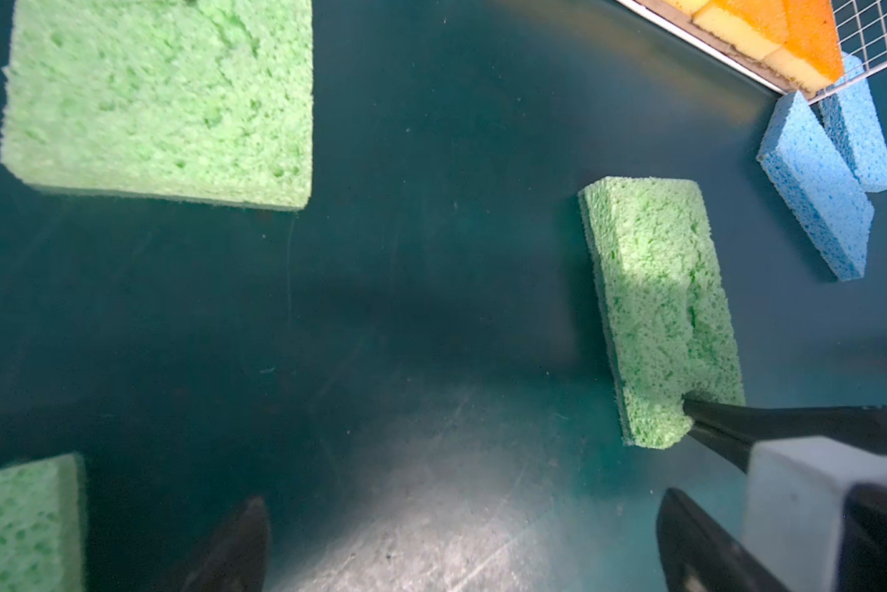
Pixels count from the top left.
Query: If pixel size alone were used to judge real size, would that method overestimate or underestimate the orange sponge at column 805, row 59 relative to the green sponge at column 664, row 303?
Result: underestimate
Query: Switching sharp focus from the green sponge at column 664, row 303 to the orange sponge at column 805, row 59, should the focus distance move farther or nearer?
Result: farther
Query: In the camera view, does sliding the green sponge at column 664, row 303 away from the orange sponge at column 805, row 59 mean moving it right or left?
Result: left
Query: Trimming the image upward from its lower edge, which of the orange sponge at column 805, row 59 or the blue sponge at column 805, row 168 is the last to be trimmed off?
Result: the orange sponge
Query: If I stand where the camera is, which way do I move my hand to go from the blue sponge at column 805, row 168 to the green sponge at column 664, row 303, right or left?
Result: left
